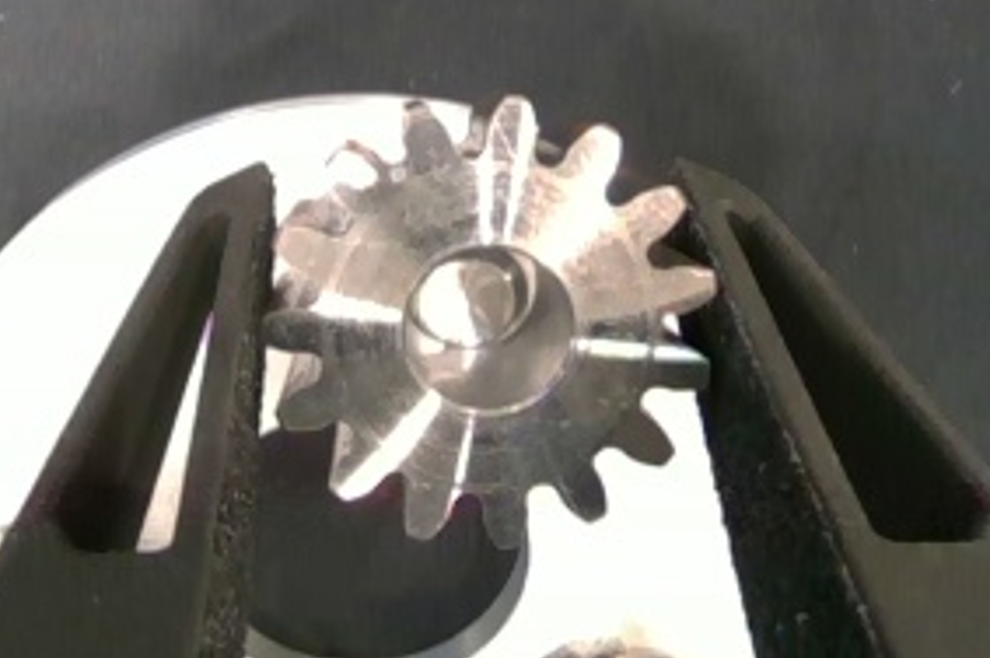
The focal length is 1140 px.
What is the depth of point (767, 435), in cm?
8.9
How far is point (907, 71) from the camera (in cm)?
15.1
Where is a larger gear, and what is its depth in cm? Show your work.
Location: (481, 299)
Opposite edges: (474, 496), (507, 98)
Size in the image = sqrt((507 - 474)^2 + (496 - 98)^2) = 399 px
Physical size ≈ 3.8 cm
Distance = focal length * physical size / size in the image = 1140 * 3.8 / 399 = 10.9 cm
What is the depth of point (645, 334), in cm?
10.2
